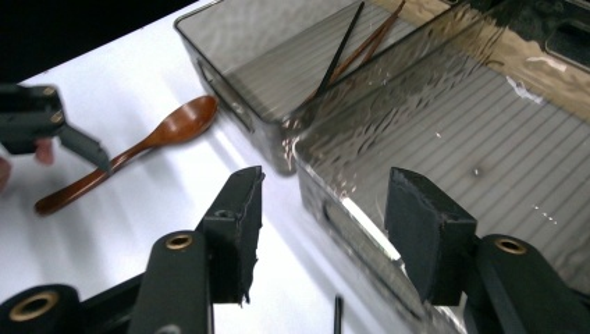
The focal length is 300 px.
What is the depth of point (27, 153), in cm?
23.0
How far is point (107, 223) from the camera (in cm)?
25.8
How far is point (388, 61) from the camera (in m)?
0.23
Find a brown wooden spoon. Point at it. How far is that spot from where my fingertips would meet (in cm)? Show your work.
Where the fingertips would meet: pixel (318, 184), depth ≈ 11.2 cm
Brown wooden spoon: pixel (131, 149), depth ≈ 28.1 cm
Ahead = object depth - fingertip depth = 28.1 - 11.2 = 16.9 cm
Right of the fingertips ≈ -16.1 cm
Down from the fingertips ≈ -2.3 cm
Straight-line distance = √(ahead² + right² + down²) = √(16.9² + (-16.1)² + (-2.3)²) = 23.5 cm
